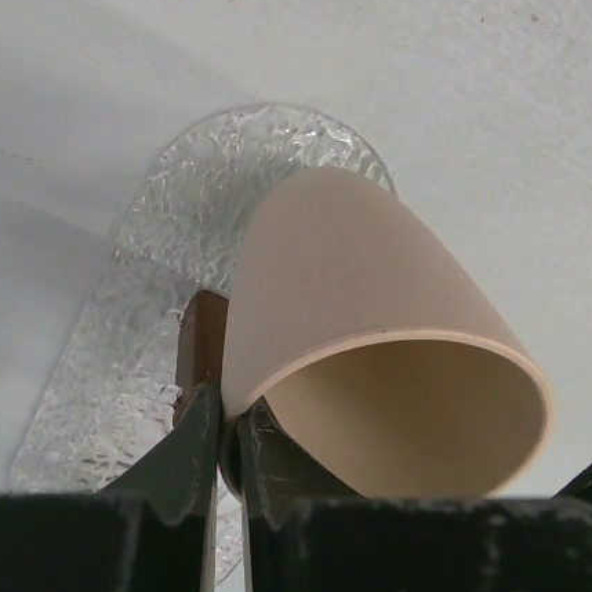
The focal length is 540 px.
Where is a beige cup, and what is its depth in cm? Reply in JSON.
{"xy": [345, 315], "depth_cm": 11.2}
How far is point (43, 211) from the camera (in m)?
0.228
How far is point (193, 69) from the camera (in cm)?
20.1
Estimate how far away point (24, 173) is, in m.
0.219
